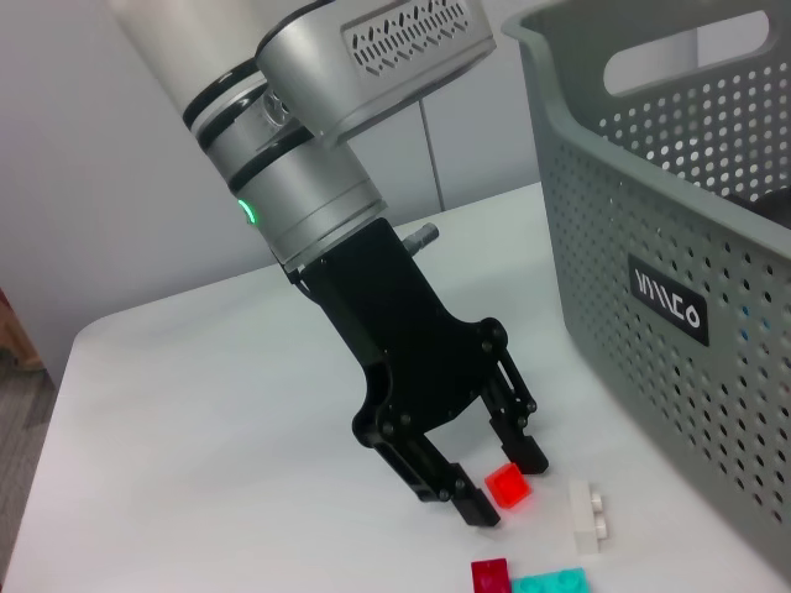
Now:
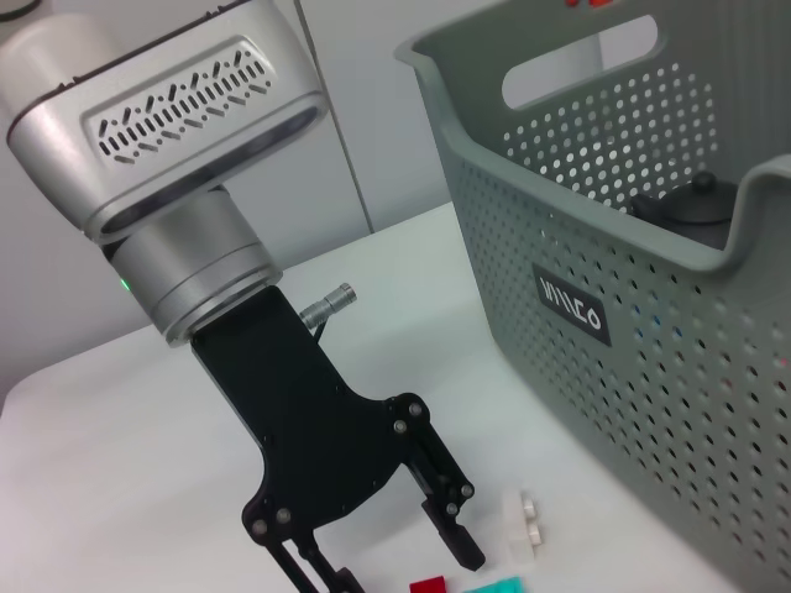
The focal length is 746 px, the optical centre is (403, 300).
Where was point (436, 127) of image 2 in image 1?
[537, 107]
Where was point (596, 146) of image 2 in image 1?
[692, 141]
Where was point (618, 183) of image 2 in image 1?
[711, 181]
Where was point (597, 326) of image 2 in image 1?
[695, 324]
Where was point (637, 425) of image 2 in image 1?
[724, 429]
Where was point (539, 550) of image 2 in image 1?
[604, 544]
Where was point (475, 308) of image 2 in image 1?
[547, 295]
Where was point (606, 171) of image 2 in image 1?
[699, 167]
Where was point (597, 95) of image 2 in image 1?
[700, 89]
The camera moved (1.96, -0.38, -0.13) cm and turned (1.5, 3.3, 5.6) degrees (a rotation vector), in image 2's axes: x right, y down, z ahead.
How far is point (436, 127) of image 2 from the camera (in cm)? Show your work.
In image 1: (537, 107)
Lens distortion: small
Corrected for the turn = (537, 107) rotated by (-1.5, -3.3, -5.6) degrees = (474, 119)
Parallax in x = 474 − 436 = 38 px
Pixels from centre = 474 − 403 = 71 px
Depth = (focal length × move right − pixels from centre × move ahead) / parallax = (746 × 1.96 − 71 × (-0.13)) / 38 = (1462.16 − (-9.23)) / 38 = 1471.39 / 38 = 38.7 cm
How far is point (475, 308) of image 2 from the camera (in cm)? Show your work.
In image 1: (547, 295)
Lens distortion: small
Corrected for the turn = (547, 295) rotated by (-1.5, -3.3, -5.6) degrees = (503, 303)
Parallax in x = 503 − 475 = 28 px
Pixels from centre = 503 − 403 = 100 px
Depth = (focal length × move right − pixels from centre × move ahead) / parallax = (746 × 1.96 − 100 × (-0.13)) / 28 = (1462.16 − (-13)) / 28 = 1475.16 / 28 = 52.7 cm
